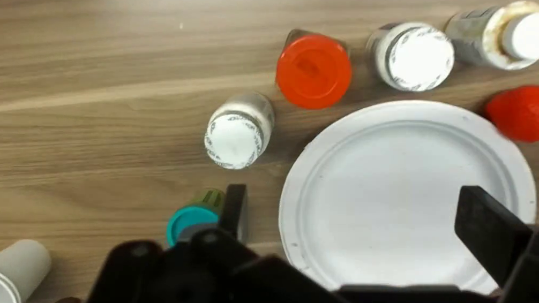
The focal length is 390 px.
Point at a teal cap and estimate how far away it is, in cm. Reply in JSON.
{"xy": [193, 215], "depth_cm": 30.8}
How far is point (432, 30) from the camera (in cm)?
24.0
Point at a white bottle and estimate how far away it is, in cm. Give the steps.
Position in the image: (504, 36)
Edge pixels: (498, 6), (511, 69)
Span in the image = √((511 − 498)² + (69 − 6)²) = 64 px
True span ≈ 4.0 cm
Depth = focal length × true span / span in the image = 390 × 4.0 / 64 = 24.4 cm
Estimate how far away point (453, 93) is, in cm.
32.9
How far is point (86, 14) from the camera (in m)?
0.33
